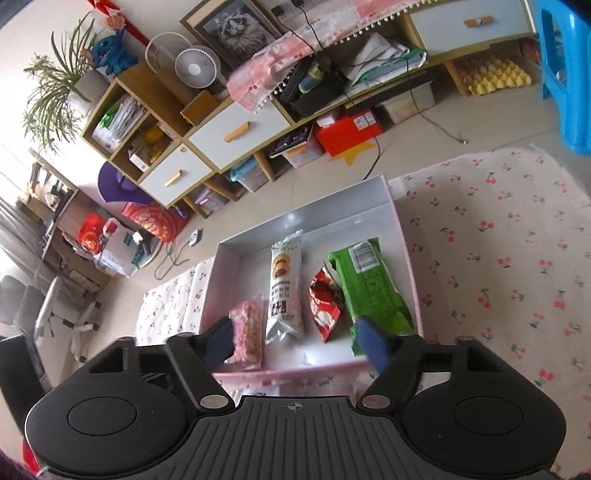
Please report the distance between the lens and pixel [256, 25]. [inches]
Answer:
Somewhere near 30.8 inches.
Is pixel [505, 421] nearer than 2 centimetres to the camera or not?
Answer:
no
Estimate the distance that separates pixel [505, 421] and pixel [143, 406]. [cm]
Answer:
Best guess: 8.2 centimetres.
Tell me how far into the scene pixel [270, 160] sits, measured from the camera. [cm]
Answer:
112.9 centimetres.
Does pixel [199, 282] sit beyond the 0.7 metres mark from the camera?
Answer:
no
